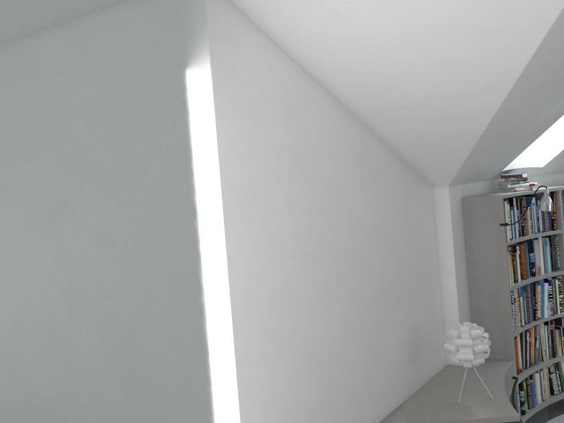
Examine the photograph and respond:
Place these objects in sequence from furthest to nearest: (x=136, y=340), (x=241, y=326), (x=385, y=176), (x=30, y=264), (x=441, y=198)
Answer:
1. (x=441, y=198)
2. (x=385, y=176)
3. (x=30, y=264)
4. (x=136, y=340)
5. (x=241, y=326)

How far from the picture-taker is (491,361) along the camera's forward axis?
4967mm

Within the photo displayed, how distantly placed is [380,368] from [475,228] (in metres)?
1.66

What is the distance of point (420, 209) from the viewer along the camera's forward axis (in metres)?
4.68

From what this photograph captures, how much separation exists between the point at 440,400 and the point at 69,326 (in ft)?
8.31

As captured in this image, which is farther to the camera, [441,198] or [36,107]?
[441,198]

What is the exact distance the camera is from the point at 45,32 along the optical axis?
11.4 feet

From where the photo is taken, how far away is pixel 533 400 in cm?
522

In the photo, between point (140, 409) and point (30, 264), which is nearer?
point (140, 409)

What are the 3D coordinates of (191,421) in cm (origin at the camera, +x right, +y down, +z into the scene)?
(-45, 104, 305)

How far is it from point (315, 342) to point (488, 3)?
78.0 inches

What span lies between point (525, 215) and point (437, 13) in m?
3.04

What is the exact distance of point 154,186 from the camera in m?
3.05

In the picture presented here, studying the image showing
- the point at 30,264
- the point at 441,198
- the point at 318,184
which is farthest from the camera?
the point at 441,198

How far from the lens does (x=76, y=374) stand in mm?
3576

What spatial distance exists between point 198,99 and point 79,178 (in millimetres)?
1000

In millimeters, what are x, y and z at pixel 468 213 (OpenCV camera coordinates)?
(1583, 14, 5034)

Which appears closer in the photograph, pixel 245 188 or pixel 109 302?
pixel 245 188

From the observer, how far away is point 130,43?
3066 mm

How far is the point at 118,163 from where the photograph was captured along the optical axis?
3.20m

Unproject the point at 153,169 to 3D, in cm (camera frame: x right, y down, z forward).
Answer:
(-65, -21, 305)

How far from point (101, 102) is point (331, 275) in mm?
1628

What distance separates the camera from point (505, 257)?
4.88 meters
